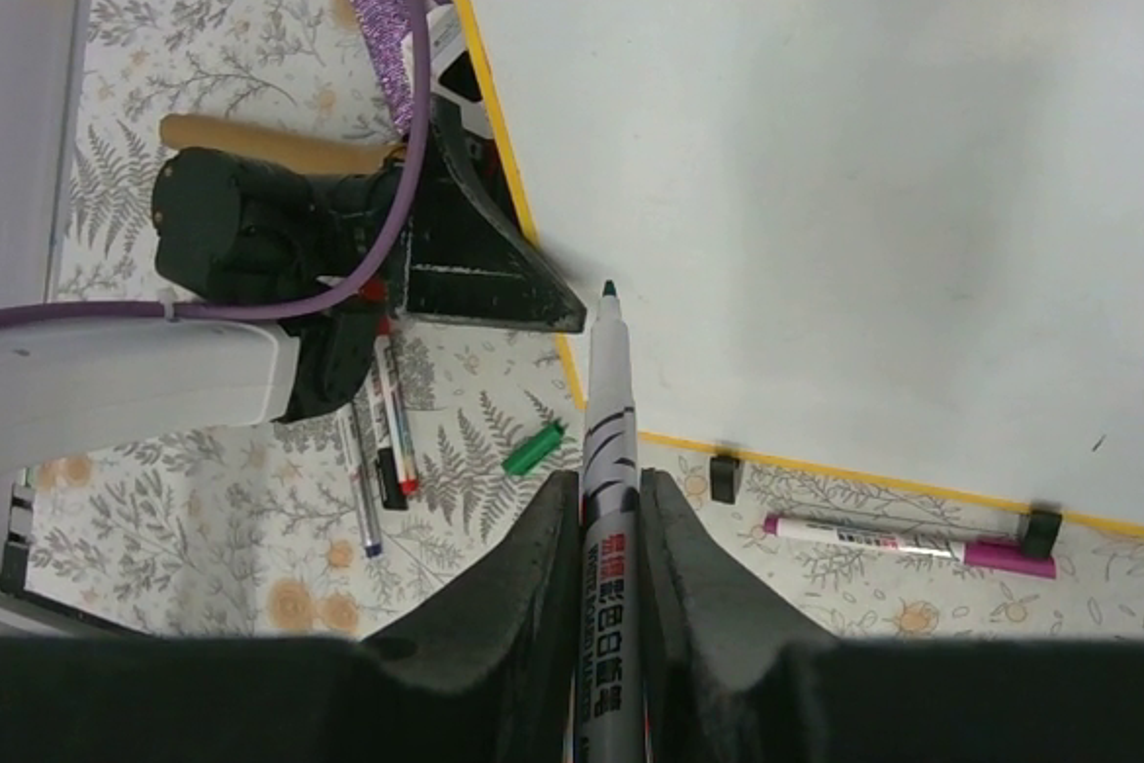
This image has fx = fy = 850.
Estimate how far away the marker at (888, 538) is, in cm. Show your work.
Physical span ≈ 13.8 cm
Edges: (768, 520), (1054, 564)
Span in pixels = √((1054 − 768)² + (564 − 520)²) = 289 px
Depth = focal length × physical span ÷ span in pixels = 850 × 13.8 ÷ 289 = 40.6 cm
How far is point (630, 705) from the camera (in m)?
0.10
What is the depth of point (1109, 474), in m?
0.36
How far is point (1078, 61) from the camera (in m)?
0.24
